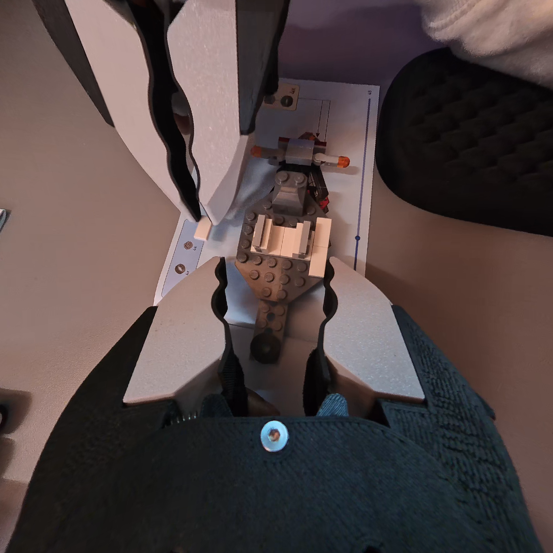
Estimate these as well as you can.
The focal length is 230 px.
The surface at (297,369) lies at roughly 13 cm from the camera.
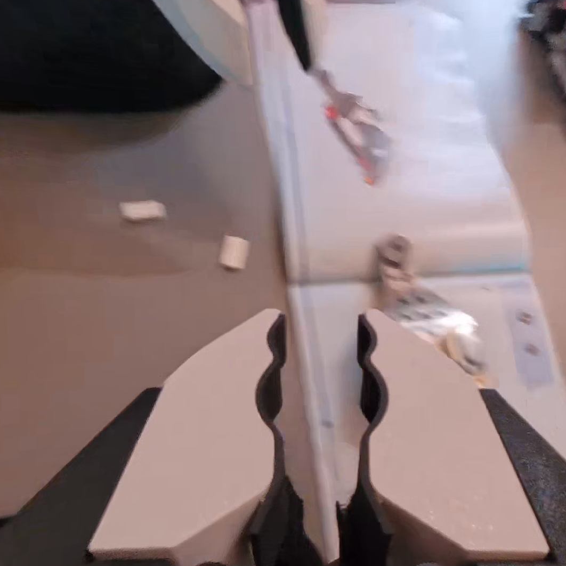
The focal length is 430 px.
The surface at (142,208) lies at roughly 23 cm from the camera.
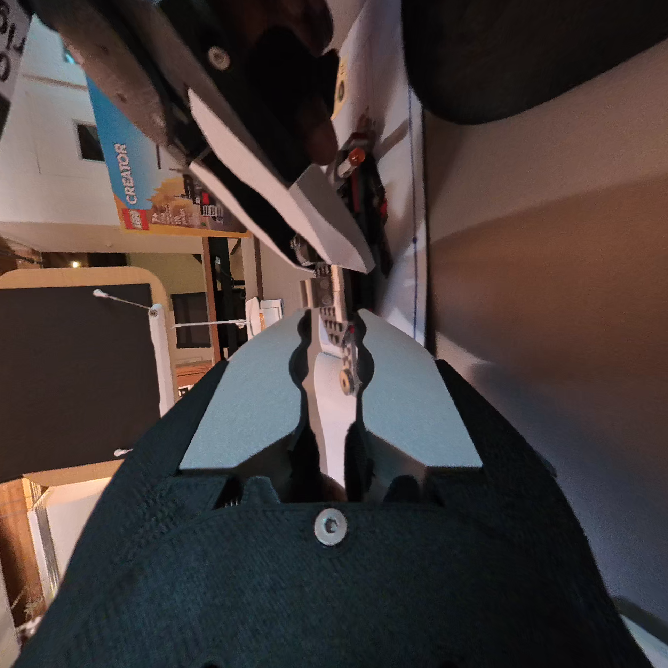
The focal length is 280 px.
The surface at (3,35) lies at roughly 9 cm from the camera.
